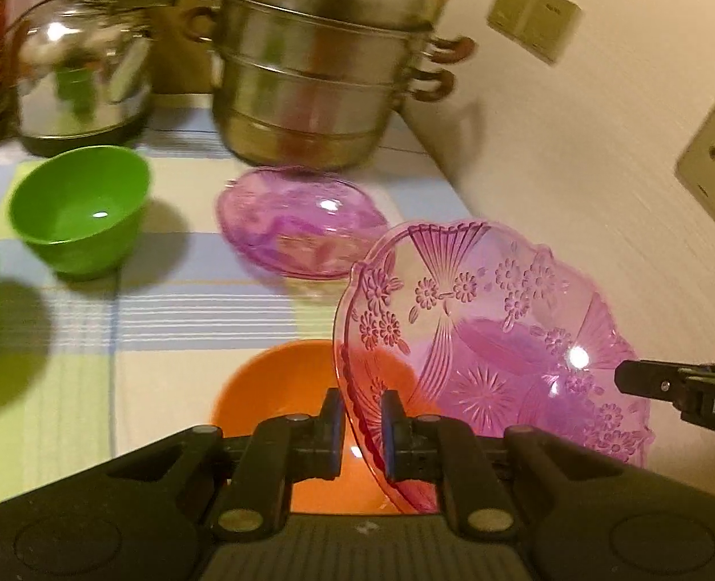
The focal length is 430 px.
The distance between the lens and the point at (187, 218) is 450 millimetres.
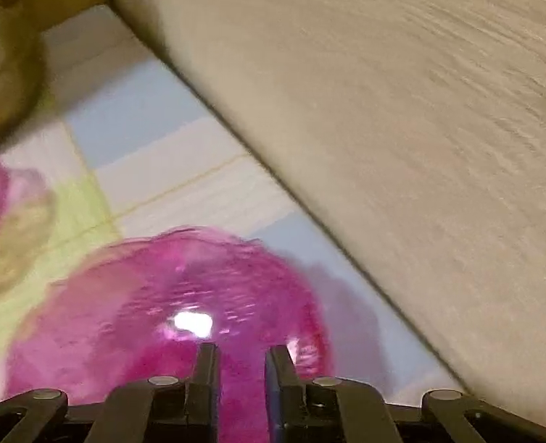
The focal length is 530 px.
The distance between the lens and the point at (325, 263) is 352 millimetres.
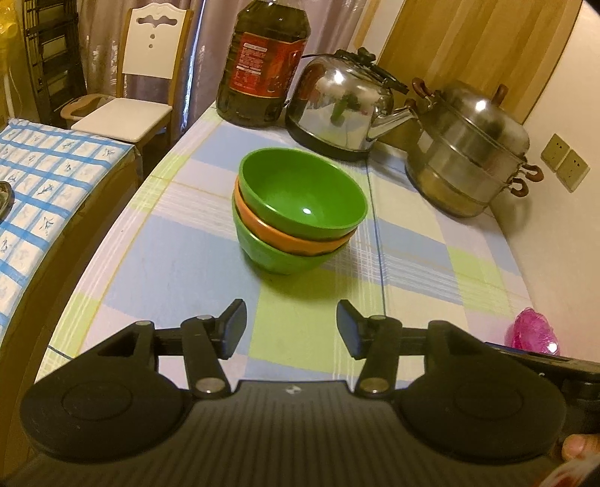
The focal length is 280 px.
The distance between the lens and the point at (444, 143) is 520 millimetres.
